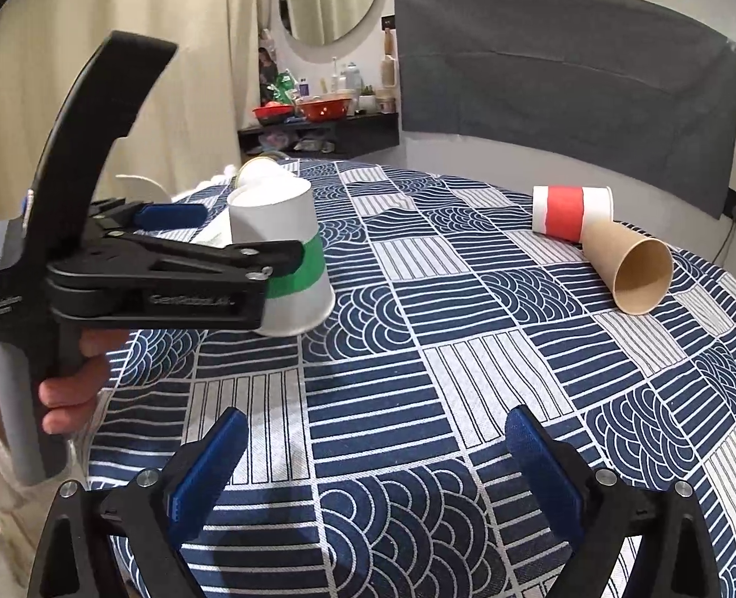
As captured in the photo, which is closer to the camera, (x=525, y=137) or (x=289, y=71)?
(x=525, y=137)

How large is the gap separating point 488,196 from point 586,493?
0.439m

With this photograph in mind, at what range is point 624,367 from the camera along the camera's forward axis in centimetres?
16.7

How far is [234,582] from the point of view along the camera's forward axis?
3.46 inches

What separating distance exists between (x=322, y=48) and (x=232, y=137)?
54.2 cm

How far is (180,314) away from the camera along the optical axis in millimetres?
88

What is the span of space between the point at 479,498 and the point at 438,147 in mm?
1151

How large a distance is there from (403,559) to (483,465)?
0.059 meters

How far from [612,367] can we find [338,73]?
1365mm

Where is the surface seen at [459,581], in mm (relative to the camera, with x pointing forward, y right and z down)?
(88, 37, 111)

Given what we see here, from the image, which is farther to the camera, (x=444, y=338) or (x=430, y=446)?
(x=444, y=338)

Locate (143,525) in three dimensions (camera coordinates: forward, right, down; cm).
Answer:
(4.5, -5.0, 4.8)

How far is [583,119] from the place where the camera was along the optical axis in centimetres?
68.5

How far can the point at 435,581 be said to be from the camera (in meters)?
0.089

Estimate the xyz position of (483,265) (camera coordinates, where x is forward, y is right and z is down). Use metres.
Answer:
(0.277, 0.103, -0.031)

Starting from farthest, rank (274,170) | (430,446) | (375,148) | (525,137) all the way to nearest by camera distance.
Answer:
(375,148) > (525,137) > (274,170) > (430,446)

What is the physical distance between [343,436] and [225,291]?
0.322 ft

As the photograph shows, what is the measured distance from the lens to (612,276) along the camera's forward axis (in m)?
0.208

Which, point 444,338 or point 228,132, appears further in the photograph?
point 228,132

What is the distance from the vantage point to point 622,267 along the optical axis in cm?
23.5

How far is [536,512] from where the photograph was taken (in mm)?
108

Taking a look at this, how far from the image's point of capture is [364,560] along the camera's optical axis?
10.0 centimetres

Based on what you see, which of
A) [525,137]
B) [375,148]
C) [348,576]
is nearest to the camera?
[348,576]
